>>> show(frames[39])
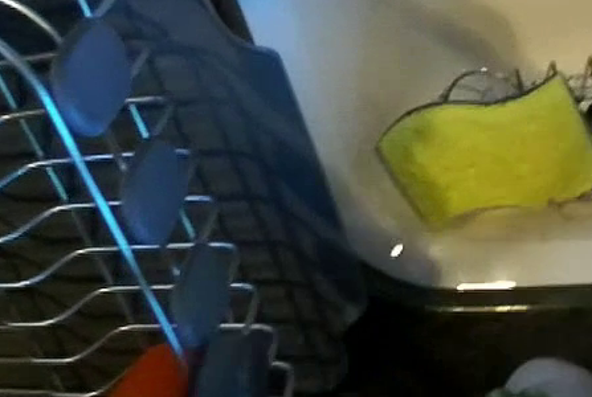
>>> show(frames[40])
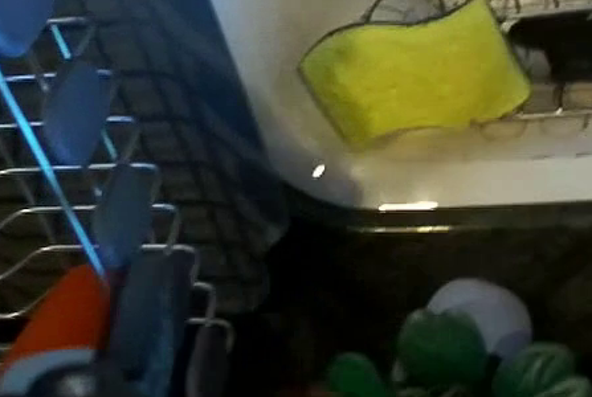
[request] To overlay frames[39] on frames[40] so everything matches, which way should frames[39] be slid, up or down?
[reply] Up
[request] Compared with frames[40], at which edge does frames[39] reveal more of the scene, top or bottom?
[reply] Top
